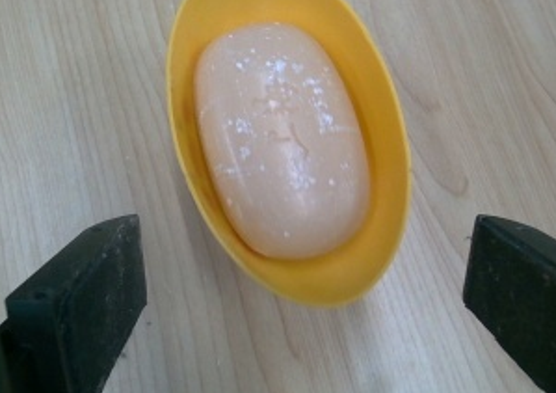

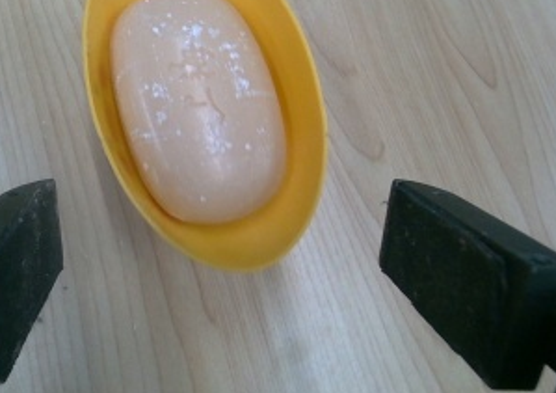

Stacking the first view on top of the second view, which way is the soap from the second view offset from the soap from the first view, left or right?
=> left
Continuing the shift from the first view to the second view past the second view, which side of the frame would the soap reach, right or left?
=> left
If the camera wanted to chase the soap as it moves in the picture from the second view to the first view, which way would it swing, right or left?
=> right
